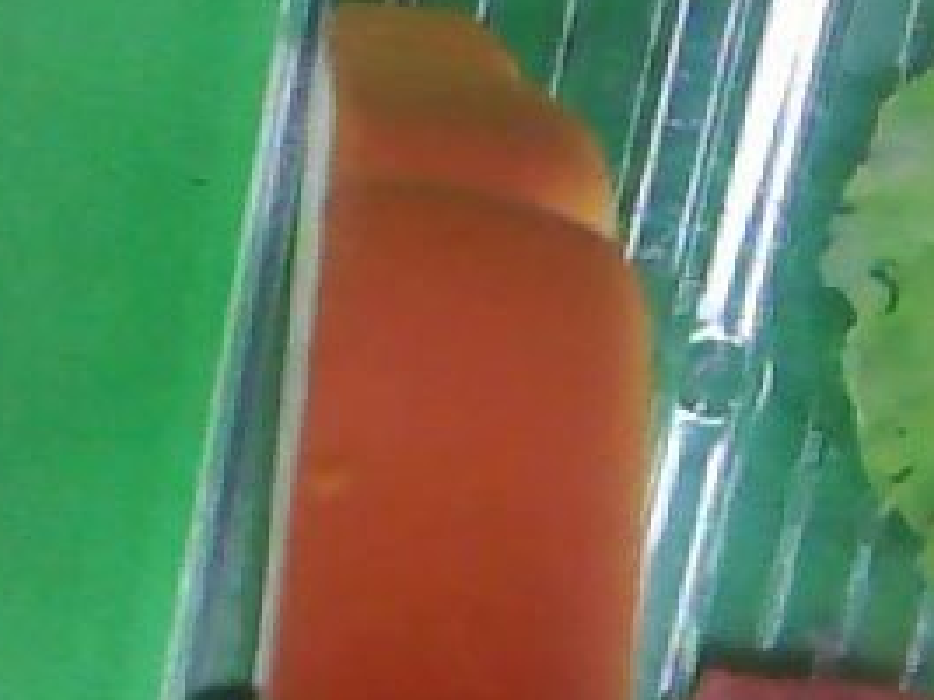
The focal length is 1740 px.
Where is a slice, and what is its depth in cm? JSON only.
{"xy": [449, 642], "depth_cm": 8.4}
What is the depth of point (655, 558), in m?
0.234
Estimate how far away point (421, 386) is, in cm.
8.6
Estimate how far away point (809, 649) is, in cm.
24.0
